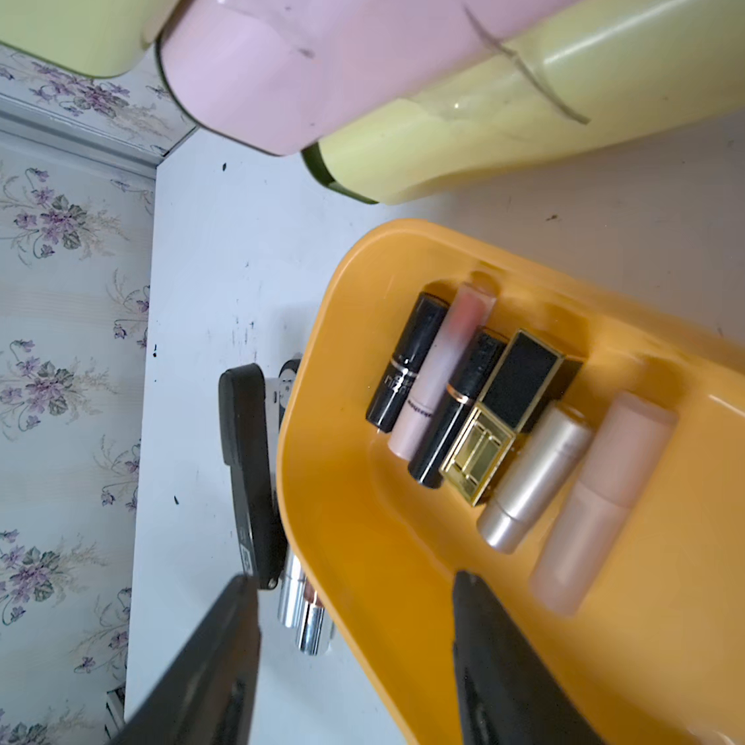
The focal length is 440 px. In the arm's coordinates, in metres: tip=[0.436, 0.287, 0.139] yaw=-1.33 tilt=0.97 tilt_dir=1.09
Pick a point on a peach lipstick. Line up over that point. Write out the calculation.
Peach lipstick: at (600, 501)
Spot straight below the gripper: (567, 515)
Gap right in the picture ≈ 0.012 m
Gap up in the picture ≈ 0.006 m
Picture right, in the arm's axes = (cos(yaw), sin(yaw)) = (cos(-1.33), sin(-1.33)) = (0.238, -0.971)
Picture up, in the arm's axes = (-sin(yaw), cos(yaw)) = (0.971, 0.238)
Move = gap right × picture right + gap up × picture up = 0.012 × (0.238, -0.971) + 0.006 × (0.971, 0.238) = (0.009, -0.010) m
Target = tip + move = (0.436, 0.287) + (0.009, -0.010) = (0.445, 0.277) m
Distance to move = √(0.009² + (-0.010)²) = 0.013 m
Lined up already (within 0.02 m)? 0.013 < 0.02, so yes
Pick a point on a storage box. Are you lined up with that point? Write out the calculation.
Storage box: at (738, 571)
Spot straight below the gripper: (567, 515)
Gap right in the picture ≈ 0.046 m
Gap up in the picture ≈ -0.012 m
Picture right, in the arm's axes = (cos(yaw), sin(yaw)) = (cos(-1.33), sin(-1.33)) = (0.238, -0.971)
Picture up, in the arm's axes = (-sin(yaw), cos(yaw)) = (0.971, 0.238)
Move = gap right × picture right + gap up × picture up = 0.046 × (0.238, -0.971) + (-0.012) × (0.971, 0.238) = (-0.001, -0.048) m
Target = tip + move = (0.436, 0.287) + (-0.001, -0.048) = (0.435, 0.239) m
Distance to move = √((-0.001)² + (-0.048)²) = 0.048 m
Lined up (within 0.02 m)? 0.048 ≥ 0.02, so no
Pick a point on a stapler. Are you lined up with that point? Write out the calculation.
Stapler: at (247, 448)
Spot straight below the gripper: (567, 515)
Gap right in the picture ≈ -0.201 m
Gap up in the picture ≈ 0.010 m
Picture right, in the arm's axes = (cos(yaw), sin(yaw)) = (cos(-1.33), sin(-1.33)) = (0.238, -0.971)
Picture up, in the arm's axes = (-sin(yaw), cos(yaw)) = (0.971, 0.238)
Move = gap right × picture right + gap up × picture up = -0.201 × (0.238, -0.971) + 0.010 × (0.971, 0.238) = (-0.038, 0.198) m
Target = tip + move = (0.436, 0.287) + (-0.038, 0.198) = (0.398, 0.485) m
Distance to move = √((-0.038)² + 0.198²) = 0.202 m
Lined up (within 0.02 m)? 0.202 ≥ 0.02, so no
